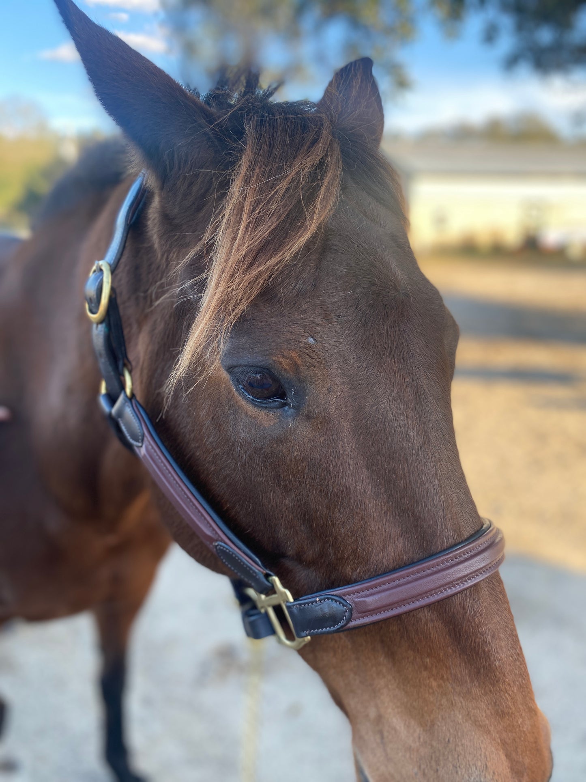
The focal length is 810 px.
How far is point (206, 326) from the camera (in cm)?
61.9
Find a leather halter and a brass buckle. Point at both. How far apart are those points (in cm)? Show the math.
Leather halter: pixel (222, 537), depth ~ 65.9 cm
Brass buckle: pixel (272, 615), depth ~ 67.5 cm
Gap in the image plane ~ 7.9 cm
Depth gap = 67.5 - 65.9 = 1.6 cm
Distance = sqrt(gap in the image plane**2 + depth gap**2) = sqrt(7.9**2 + 1.6**2) = 8.1 cm
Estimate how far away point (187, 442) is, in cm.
67.2
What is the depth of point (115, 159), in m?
0.94
